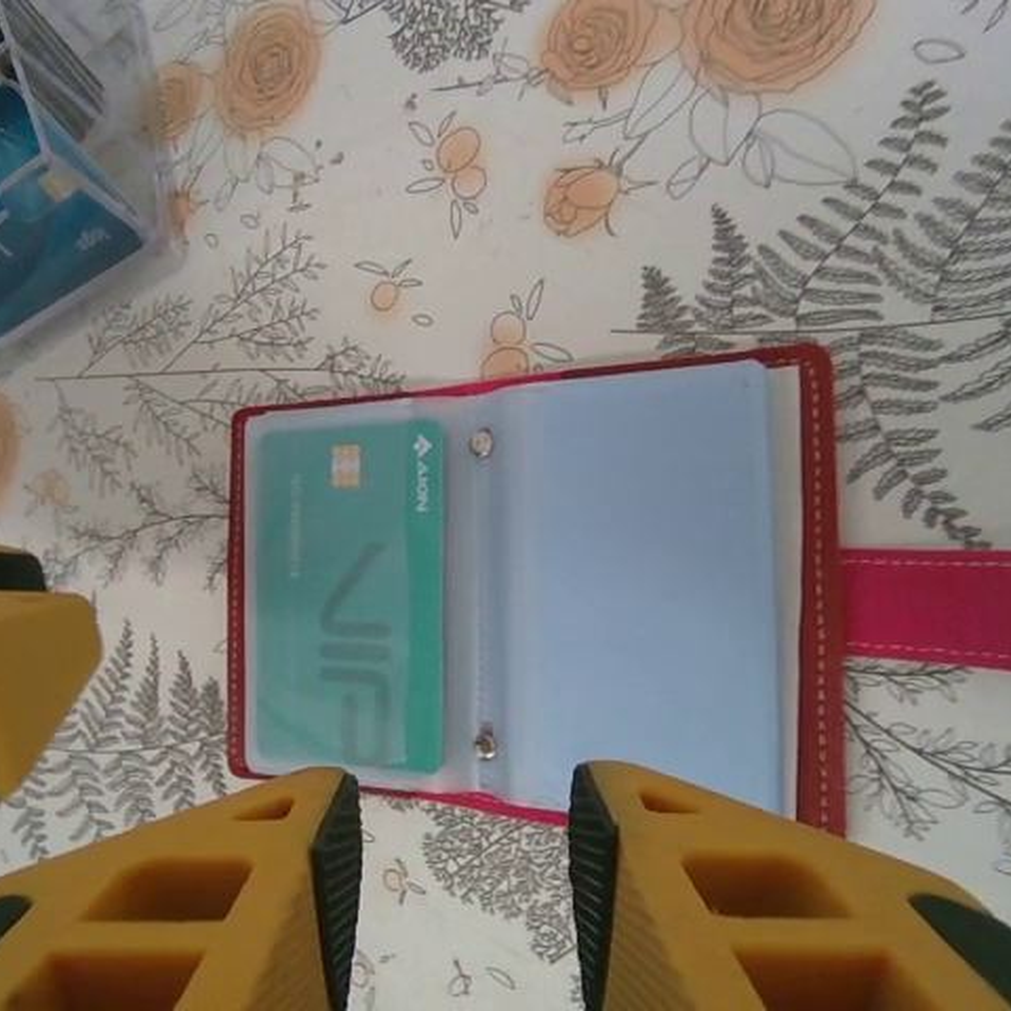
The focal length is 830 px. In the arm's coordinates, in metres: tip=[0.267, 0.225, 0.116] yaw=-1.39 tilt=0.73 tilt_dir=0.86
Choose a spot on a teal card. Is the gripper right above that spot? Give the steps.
Teal card: at (348, 514)
Where the gripper would land: (684, 696)
Offset right in the picture ≈ -0.082 m
Offset up in the picture ≈ 0.042 m
Picture right, in the arm's axes = (cos(yaw), sin(yaw)) = (cos(-1.39), sin(-1.39)) = (0.180, -0.984)
Picture up, in the arm's axes = (-sin(yaw), cos(yaw)) = (0.984, 0.180)
Move = offset right × picture right + offset up × picture up = -0.082 × (0.180, -0.984) + 0.042 × (0.984, 0.180) = (0.027, 0.088) m
New position = tip + move = (0.267, 0.225) + (0.027, 0.088) = (0.294, 0.313) m
Length of the move = √(0.027² + 0.088²) = 0.092 m
Lined up (within 0.02 m)? 0.092 ≥ 0.02, so no
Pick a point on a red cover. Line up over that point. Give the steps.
Red cover: at (822, 780)
Where the gripper would land: (684, 696)
Offset right in the picture ≈ 0.026 m
Offset up in the picture ≈ -0.015 m
Picture right, in the arm's axes = (cos(yaw), sin(yaw)) = (cos(-1.39), sin(-1.39)) = (0.180, -0.984)
Picture up, in the arm's axes = (-sin(yaw), cos(yaw)) = (0.984, 0.180)
Move = offset right × picture right + offset up × picture up = 0.026 × (0.180, -0.984) + (-0.015) × (0.984, 0.180) = (-0.010, -0.028) m
New position = tip + move = (0.267, 0.225) + (-0.010, -0.028) = (0.257, 0.197) m
Length of the move = √((-0.010)² + (-0.028)²) = 0.030 m
Lined up to begin with (within 0.02 m)? 0.030 ≥ 0.02, so no
